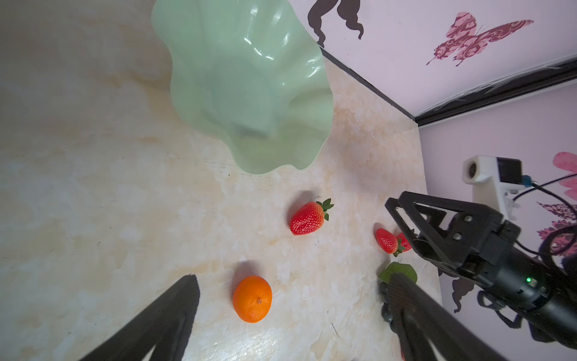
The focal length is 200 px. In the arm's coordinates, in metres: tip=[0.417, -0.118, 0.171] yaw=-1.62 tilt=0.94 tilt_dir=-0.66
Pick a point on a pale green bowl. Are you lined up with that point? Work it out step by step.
Pale green bowl: at (251, 93)
Where the gripper would land, going straight down: (195, 255)
Error right in the picture ≈ 0.051 m
Error up in the picture ≈ 0.202 m
Picture right, in the arm's axes = (cos(yaw), sin(yaw)) = (cos(-1.62), sin(-1.62)) = (-0.049, -0.999)
Picture up, in the arm's axes = (-sin(yaw), cos(yaw)) = (0.999, -0.049)
Move = error right * picture right + error up * picture up = 0.051 * (-0.049, -0.999) + 0.202 * (0.999, -0.049) = (0.199, -0.061) m
New position = tip + move = (0.417, -0.118) + (0.199, -0.061) = (0.616, -0.179) m
Distance to move = sqrt(0.199^2 + (-0.061)^2) = 0.208 m
Lined up (within 0.02 m)? 0.208 >= 0.02, so no
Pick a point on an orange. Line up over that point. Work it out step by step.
Orange: at (253, 292)
Where the gripper would land, going straight down: (195, 255)
Error right in the picture ≈ 0.056 m
Error up in the picture ≈ -0.036 m
Picture right, in the arm's axes = (cos(yaw), sin(yaw)) = (cos(-1.62), sin(-1.62)) = (-0.049, -0.999)
Picture up, in the arm's axes = (-sin(yaw), cos(yaw)) = (0.999, -0.049)
Move = error right * picture right + error up * picture up = 0.056 * (-0.049, -0.999) + (-0.036) * (0.999, -0.049) = (-0.039, -0.054) m
New position = tip + move = (0.417, -0.118) + (-0.039, -0.054) = (0.378, -0.172) m
Distance to move = sqrt((-0.039)^2 + (-0.054)^2) = 0.067 m
Already lined up (within 0.02 m)? 0.067 >= 0.02, so no
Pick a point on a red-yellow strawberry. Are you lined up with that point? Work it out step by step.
Red-yellow strawberry: at (309, 217)
Where the gripper would land, going straight down: (195, 255)
Error right in the picture ≈ 0.142 m
Error up in the picture ≈ 0.041 m
Picture right, in the arm's axes = (cos(yaw), sin(yaw)) = (cos(-1.62), sin(-1.62)) = (-0.049, -0.999)
Picture up, in the arm's axes = (-sin(yaw), cos(yaw)) = (0.999, -0.049)
Move = error right * picture right + error up * picture up = 0.142 * (-0.049, -0.999) + 0.041 * (0.999, -0.049) = (0.034, -0.144) m
New position = tip + move = (0.417, -0.118) + (0.034, -0.144) = (0.451, -0.262) m
Distance to move = sqrt(0.034^2 + (-0.144)^2) = 0.148 m
Lined up (within 0.02 m)? 0.148 >= 0.02, so no
